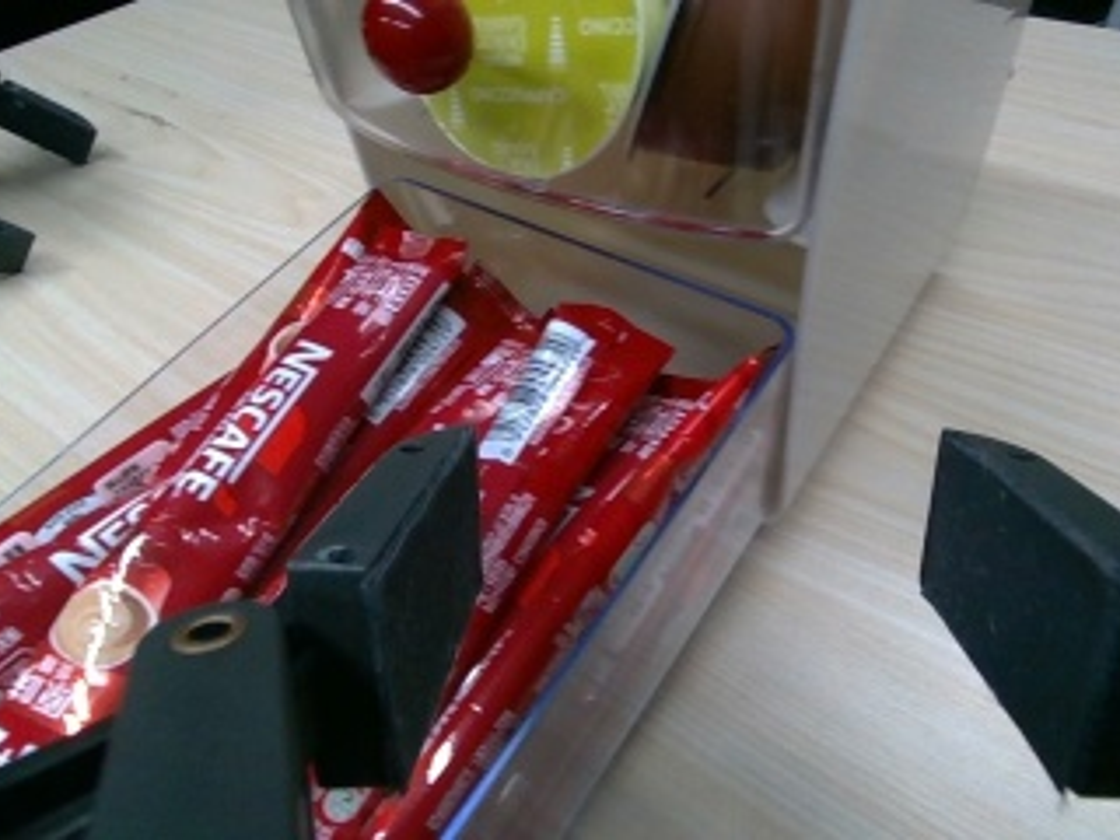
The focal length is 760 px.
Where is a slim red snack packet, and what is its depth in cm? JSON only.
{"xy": [218, 516], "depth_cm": 13.9}
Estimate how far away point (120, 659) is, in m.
0.125
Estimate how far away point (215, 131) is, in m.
0.410
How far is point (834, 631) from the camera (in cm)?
19.4
